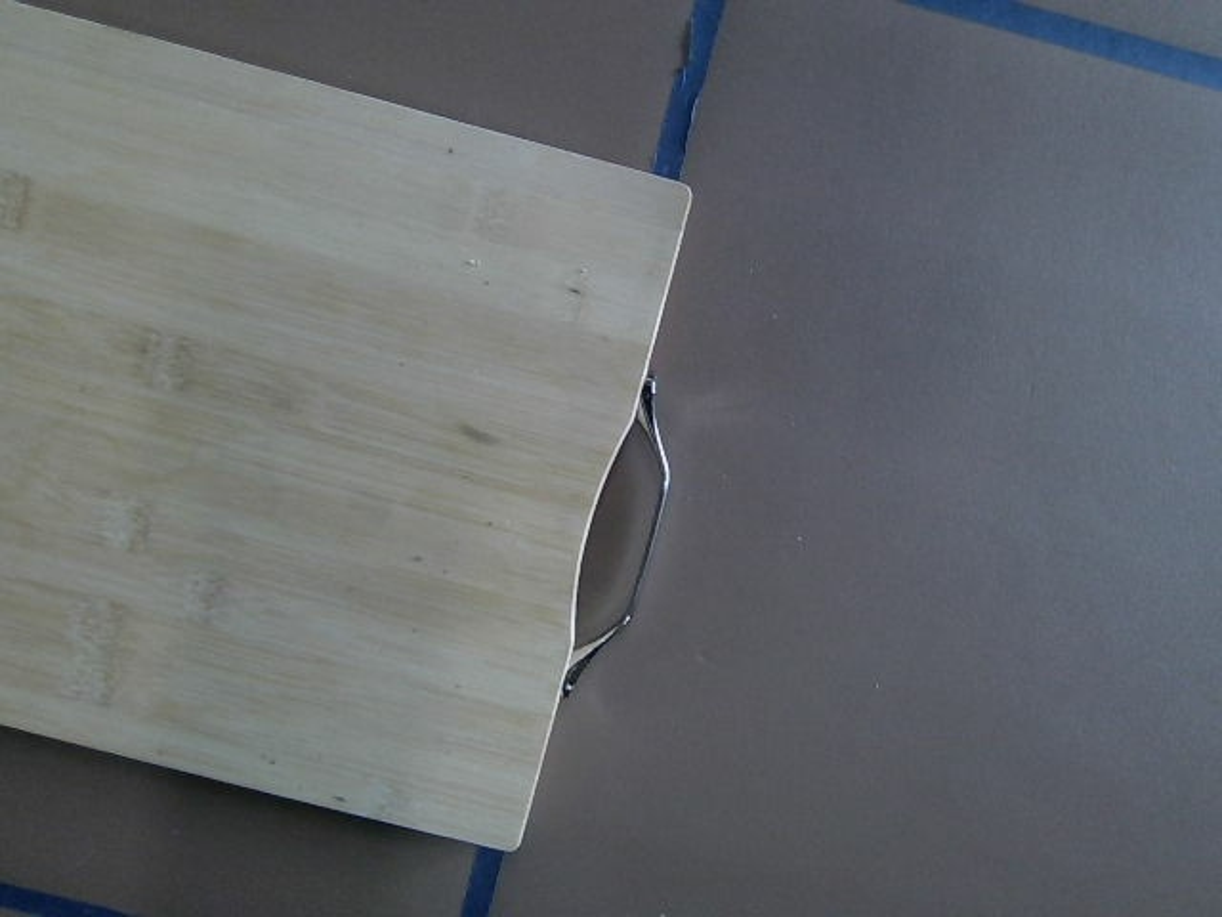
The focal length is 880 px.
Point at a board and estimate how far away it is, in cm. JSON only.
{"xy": [329, 333], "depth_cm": 29.7}
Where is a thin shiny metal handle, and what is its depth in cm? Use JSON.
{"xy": [646, 419], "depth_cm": 31.2}
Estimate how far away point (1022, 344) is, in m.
0.313
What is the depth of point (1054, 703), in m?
0.326
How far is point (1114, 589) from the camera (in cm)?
32.2
